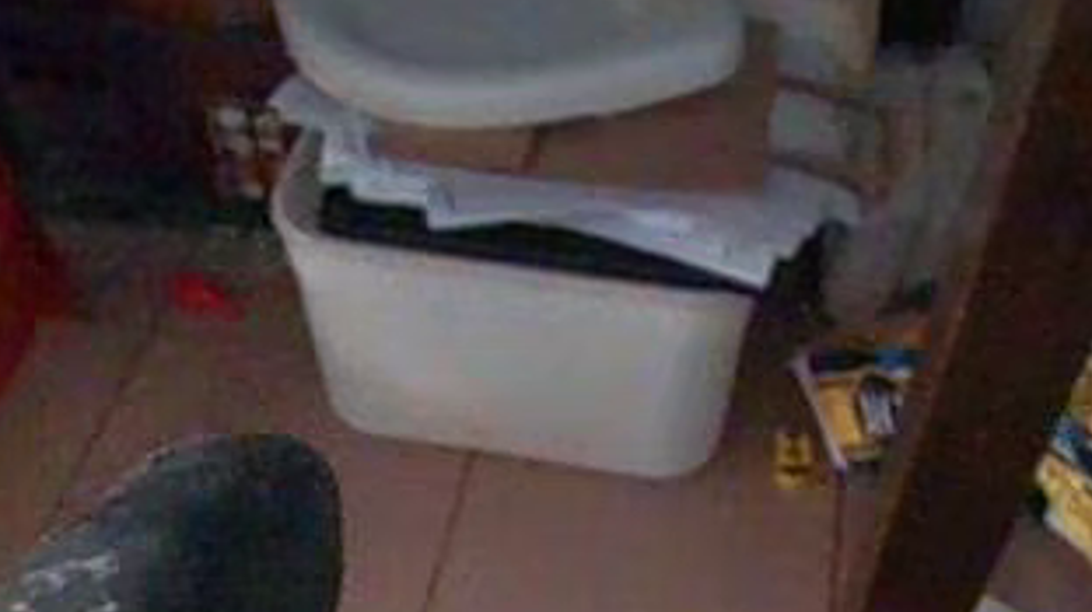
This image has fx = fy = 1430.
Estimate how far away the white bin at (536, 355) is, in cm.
93.5
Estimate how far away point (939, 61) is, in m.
1.091
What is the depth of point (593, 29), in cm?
88.7
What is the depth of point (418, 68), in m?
0.856
